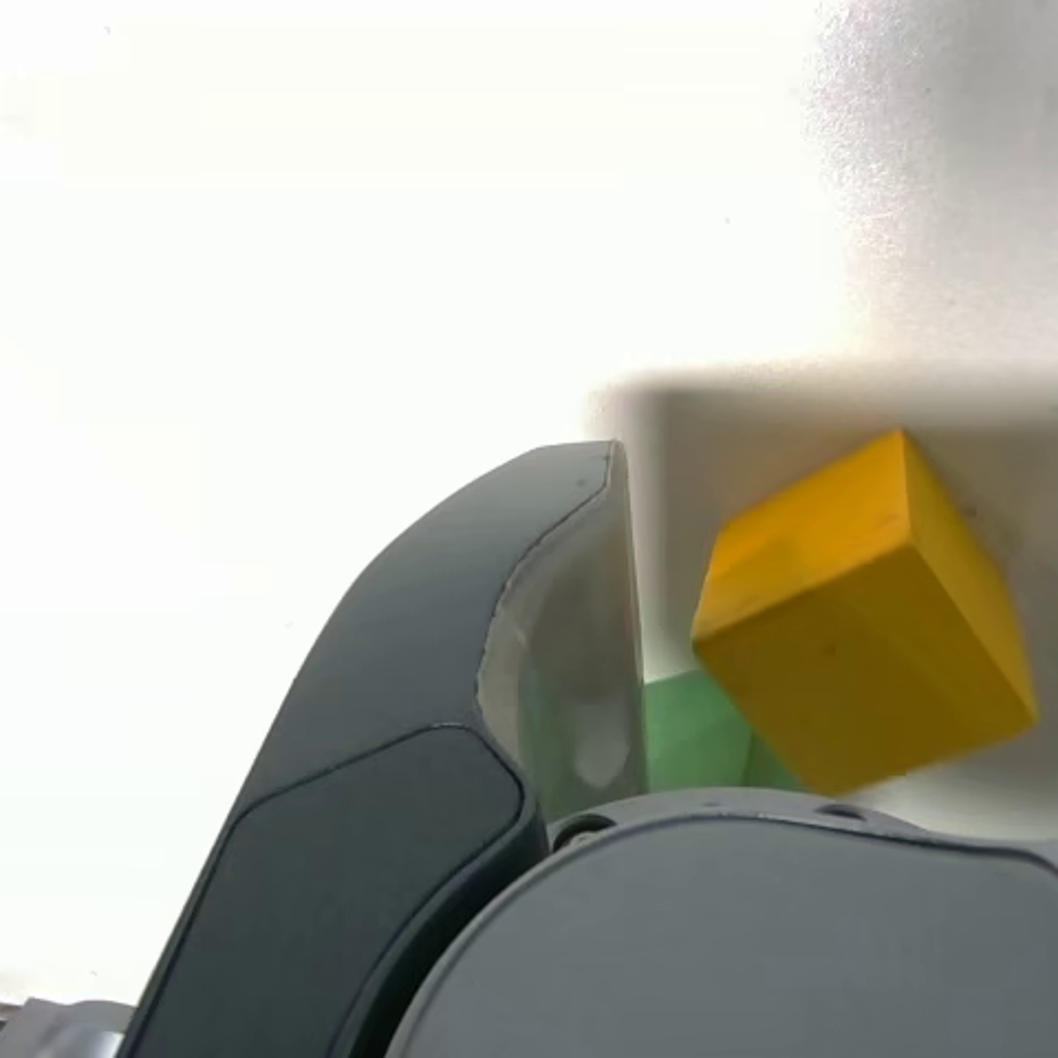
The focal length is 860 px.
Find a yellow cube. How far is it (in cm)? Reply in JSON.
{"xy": [856, 627], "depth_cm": 13.1}
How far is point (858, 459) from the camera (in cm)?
15.5
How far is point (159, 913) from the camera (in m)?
0.32
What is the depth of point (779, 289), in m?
0.15
